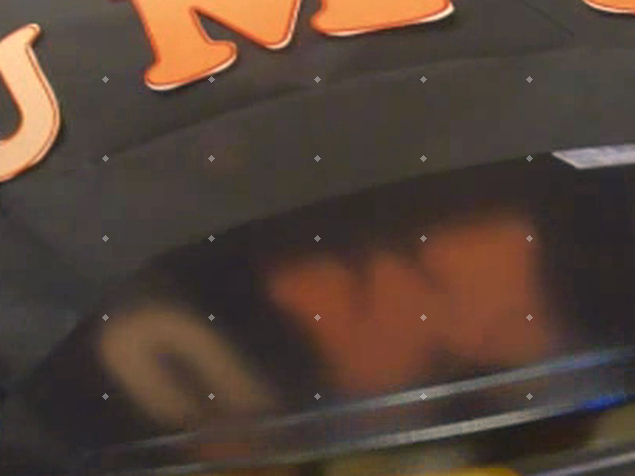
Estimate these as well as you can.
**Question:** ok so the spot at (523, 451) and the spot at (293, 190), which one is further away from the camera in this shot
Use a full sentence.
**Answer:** Between the spot at (293, 190) and the spot at (523, 451), the one that lies farther from the camera is the spot at (293, 190).

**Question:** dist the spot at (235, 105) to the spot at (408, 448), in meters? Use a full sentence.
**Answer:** A straight line from the spot at (235, 105) to the spot at (408, 448) would be 0.612 metres long.

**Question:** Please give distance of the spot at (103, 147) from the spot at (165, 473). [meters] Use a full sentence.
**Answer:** Measured in 3D, the distance from the spot at (103, 147) to the spot at (165, 473) is 0.683 metres.

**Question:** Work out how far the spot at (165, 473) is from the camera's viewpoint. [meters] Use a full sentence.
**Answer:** The camera sees the spot at (165, 473) at a depth of 0.110 metres.

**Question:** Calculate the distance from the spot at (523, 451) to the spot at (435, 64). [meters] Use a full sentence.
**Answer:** Between the spot at (523, 451) and the spot at (435, 64), the distance is 0.573 metres.

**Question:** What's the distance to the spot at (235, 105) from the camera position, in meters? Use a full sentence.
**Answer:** The spot at (235, 105) is at a depth of 0.638 metres.

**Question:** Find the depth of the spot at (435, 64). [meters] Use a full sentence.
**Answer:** The depth of the spot at (435, 64) is 0.573 metres.

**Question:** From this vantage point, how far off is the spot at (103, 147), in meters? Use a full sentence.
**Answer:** The estimated depth of the spot at (103, 147) from the camera is 0.692 metres.

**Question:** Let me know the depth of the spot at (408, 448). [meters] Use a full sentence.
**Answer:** The distance from the camera to the spot at (408, 448) comes out to 0.094 metres.

